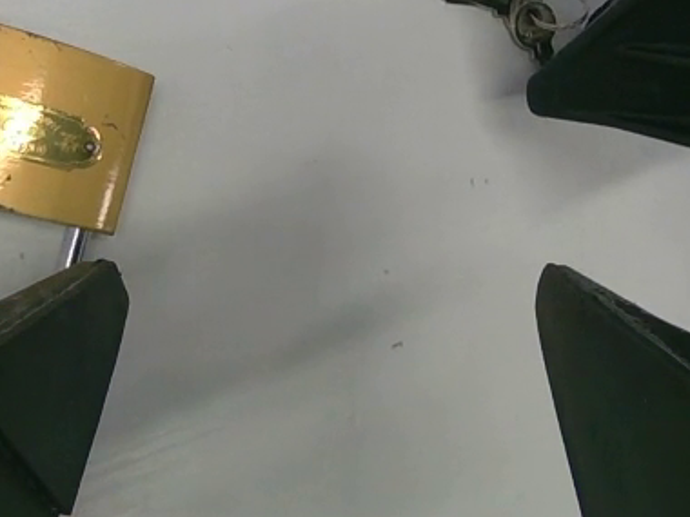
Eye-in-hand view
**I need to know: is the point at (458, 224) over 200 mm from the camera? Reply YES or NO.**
YES.

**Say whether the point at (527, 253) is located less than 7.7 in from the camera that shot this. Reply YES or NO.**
NO.

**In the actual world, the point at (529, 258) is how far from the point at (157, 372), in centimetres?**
13.8 cm.

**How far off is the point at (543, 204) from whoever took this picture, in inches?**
10.4 in.

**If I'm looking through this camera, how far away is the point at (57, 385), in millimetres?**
121 mm.

